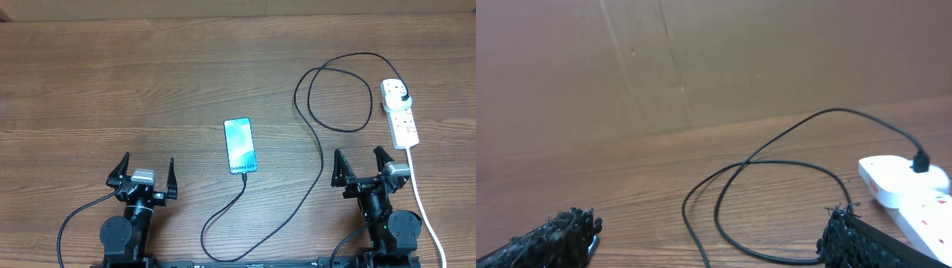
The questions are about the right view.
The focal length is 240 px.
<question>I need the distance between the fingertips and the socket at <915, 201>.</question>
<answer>11.0 in</answer>
